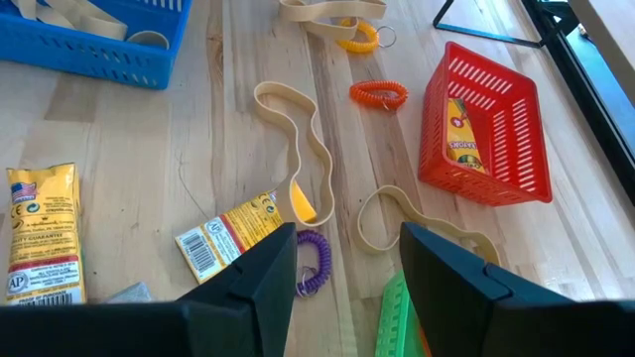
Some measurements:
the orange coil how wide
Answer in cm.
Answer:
3.1
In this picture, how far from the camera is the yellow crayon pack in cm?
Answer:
22.4
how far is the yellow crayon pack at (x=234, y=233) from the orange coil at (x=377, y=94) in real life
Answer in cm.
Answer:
21.2
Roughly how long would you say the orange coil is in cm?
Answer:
6.3
